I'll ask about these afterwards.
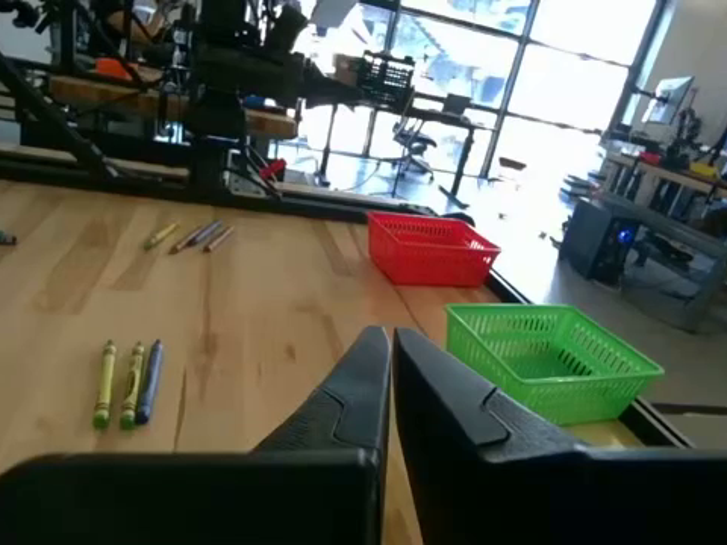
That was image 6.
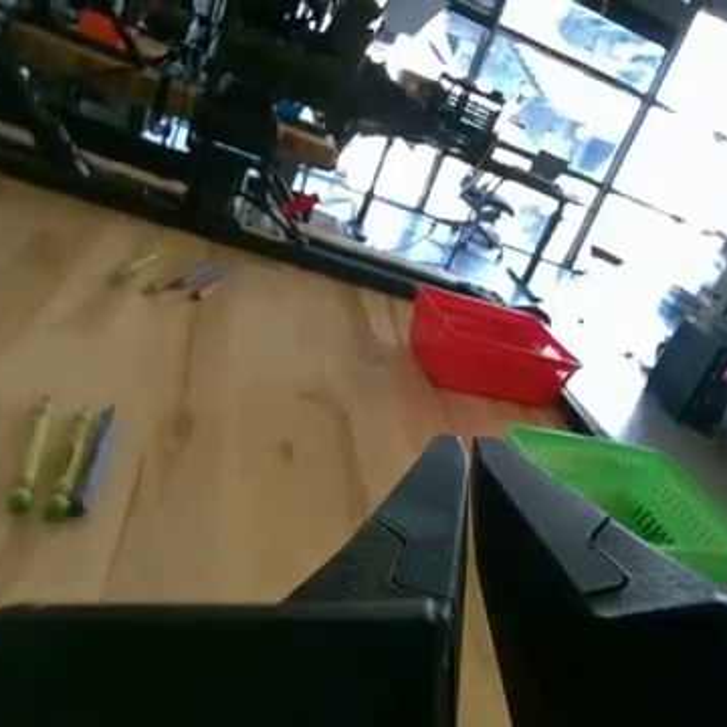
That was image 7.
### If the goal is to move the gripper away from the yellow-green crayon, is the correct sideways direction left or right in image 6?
Right.

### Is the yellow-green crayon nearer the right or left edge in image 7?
Left.

